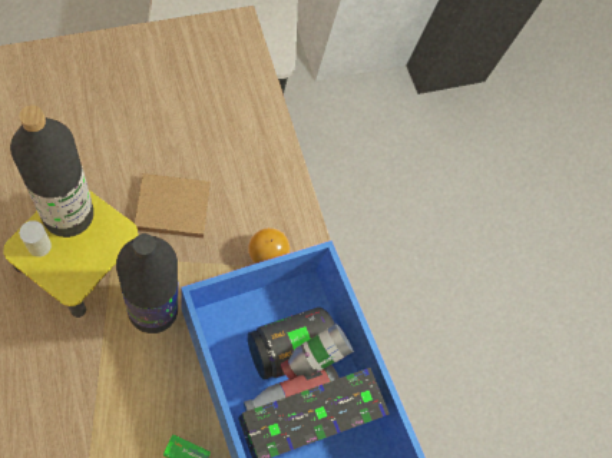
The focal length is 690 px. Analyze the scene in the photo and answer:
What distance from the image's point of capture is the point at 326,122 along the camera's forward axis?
2491mm

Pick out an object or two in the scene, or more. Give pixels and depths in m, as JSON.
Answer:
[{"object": "box", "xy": [187, 454], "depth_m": 1.056}, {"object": "cylinder", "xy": [35, 238], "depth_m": 1.042}, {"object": "bottle", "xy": [52, 172], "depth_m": 0.909}]

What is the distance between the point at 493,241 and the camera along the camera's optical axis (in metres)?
2.417

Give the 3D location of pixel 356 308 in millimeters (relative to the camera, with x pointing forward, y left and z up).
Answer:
(1111, -78, -126)

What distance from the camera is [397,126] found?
8.311 feet

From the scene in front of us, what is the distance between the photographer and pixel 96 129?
1.289m

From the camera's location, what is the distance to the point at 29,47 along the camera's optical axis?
4.373ft

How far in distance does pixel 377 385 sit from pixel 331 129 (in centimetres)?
153.9

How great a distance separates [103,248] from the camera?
1120mm

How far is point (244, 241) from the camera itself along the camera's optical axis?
49.30 inches

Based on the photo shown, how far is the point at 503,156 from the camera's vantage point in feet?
8.386

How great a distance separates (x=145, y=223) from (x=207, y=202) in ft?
0.390

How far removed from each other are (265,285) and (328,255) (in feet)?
0.448

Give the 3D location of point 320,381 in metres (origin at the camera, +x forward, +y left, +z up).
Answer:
(1.124, -0.022, -0.246)
